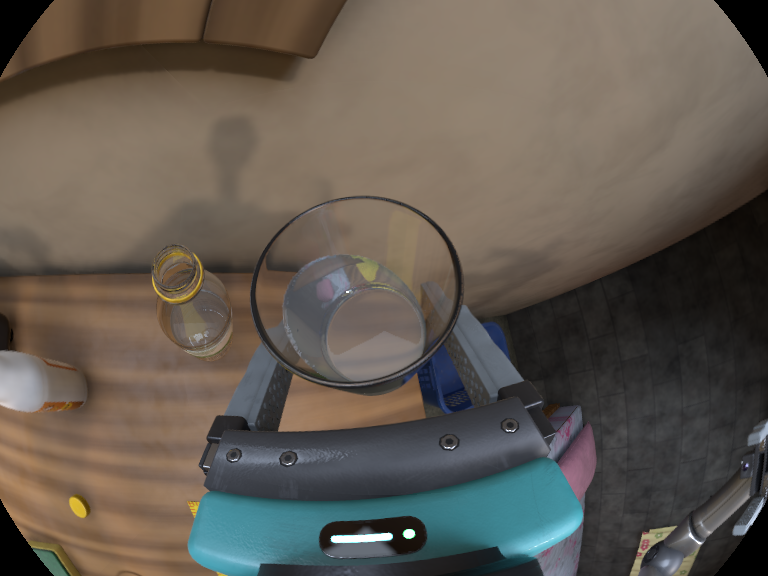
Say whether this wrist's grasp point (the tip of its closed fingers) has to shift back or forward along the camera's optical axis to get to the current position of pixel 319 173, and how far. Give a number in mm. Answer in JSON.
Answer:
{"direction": "forward", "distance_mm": 34}

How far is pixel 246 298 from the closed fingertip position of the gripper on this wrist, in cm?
22.4

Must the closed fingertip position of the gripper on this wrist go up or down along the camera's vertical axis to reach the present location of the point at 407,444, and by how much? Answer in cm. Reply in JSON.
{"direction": "down", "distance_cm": 2.6}

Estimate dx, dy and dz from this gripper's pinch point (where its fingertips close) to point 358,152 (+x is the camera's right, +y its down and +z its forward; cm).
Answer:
(-0.8, -11.5, 2.0)

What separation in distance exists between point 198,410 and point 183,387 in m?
0.03

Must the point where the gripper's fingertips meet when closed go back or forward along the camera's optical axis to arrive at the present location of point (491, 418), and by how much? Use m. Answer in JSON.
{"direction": "back", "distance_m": 0.113}

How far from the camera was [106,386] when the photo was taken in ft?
0.57

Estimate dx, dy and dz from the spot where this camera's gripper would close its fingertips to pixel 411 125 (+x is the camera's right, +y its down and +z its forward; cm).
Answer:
(3.2, -12.9, 0.1)

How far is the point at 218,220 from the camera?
0.22 metres

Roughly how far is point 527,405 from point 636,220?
2.317 feet

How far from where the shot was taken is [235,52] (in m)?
0.08

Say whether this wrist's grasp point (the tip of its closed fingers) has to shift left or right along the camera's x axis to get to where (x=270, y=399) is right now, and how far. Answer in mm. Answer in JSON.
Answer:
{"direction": "left", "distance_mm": 30}

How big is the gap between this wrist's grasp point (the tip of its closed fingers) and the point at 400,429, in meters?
0.12

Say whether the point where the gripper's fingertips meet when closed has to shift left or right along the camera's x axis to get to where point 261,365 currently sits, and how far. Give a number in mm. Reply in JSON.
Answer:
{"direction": "left", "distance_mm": 39}

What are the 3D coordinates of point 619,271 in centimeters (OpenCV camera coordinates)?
(143.2, -10.0, 115.4)

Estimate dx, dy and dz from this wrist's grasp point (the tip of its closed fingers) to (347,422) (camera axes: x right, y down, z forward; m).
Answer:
(-0.038, 0.174, 0.159)

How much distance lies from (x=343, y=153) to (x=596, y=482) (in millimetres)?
2307

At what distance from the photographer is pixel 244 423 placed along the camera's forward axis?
0.227ft

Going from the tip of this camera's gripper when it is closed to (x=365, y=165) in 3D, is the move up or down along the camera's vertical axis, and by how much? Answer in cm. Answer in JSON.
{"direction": "up", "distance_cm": 11.2}

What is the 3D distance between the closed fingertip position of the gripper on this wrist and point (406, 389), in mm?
274
